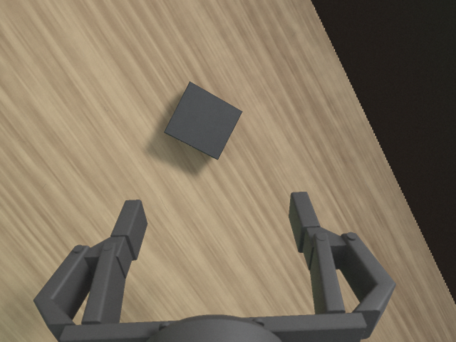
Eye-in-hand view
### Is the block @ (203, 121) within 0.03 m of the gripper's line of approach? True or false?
True.

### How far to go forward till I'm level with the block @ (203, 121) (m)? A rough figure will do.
Approximately 0.13 m.

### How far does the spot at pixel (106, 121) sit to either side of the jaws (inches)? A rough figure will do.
About 5 in to the left.

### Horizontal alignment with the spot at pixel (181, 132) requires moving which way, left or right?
I'm going with left.

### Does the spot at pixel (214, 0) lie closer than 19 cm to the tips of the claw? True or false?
False.

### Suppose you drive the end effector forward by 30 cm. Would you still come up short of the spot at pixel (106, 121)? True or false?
False.

